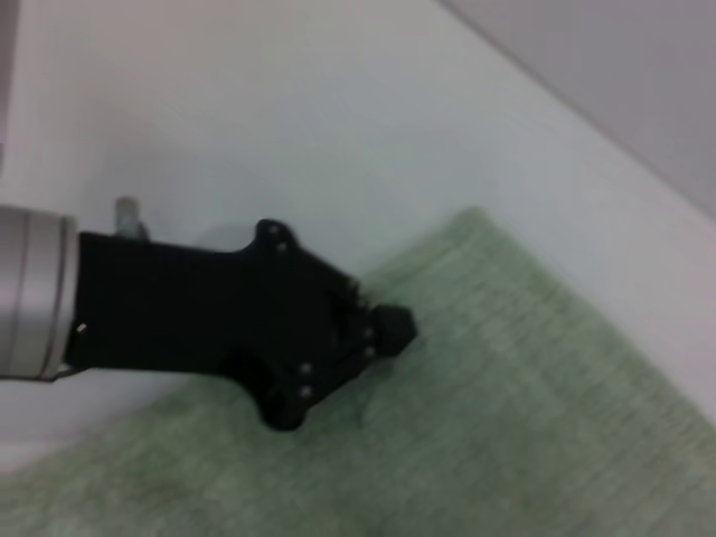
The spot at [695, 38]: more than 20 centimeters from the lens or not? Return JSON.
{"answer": true}
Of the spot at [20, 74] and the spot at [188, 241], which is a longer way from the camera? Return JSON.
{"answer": "spot at [20, 74]"}
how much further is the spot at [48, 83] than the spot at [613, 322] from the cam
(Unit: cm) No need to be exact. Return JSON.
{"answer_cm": 8}
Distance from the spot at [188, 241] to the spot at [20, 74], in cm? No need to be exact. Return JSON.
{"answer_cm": 17}
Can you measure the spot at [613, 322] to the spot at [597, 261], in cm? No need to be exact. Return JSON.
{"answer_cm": 4}
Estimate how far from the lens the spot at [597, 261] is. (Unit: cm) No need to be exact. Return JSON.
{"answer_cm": 35}
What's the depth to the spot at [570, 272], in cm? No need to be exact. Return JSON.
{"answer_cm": 34}
